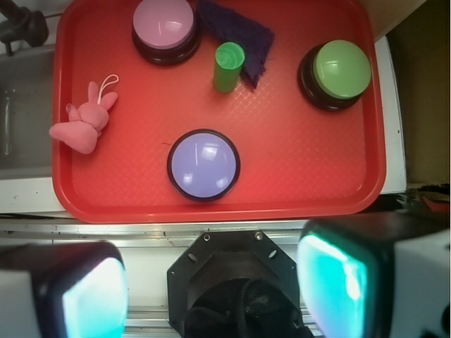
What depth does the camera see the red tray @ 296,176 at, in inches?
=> 11.5 in, roughly.
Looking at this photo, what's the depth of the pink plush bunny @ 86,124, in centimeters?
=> Close to 26.3 cm.
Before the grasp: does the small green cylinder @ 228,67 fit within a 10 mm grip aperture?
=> No.
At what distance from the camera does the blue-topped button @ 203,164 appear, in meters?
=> Somewhere near 0.260 m.
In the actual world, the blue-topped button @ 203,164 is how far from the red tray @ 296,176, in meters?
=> The distance is about 0.121 m.
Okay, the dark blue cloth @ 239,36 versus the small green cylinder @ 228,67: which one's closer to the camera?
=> It looks like the small green cylinder is nearer.
